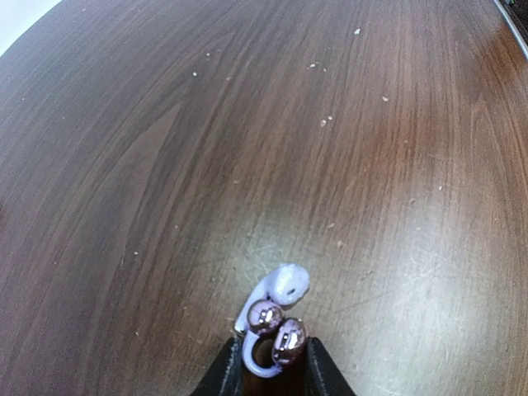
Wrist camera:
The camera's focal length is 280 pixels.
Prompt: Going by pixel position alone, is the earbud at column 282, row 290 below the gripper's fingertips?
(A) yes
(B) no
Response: B

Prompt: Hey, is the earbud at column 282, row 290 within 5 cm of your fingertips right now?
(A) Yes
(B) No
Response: A

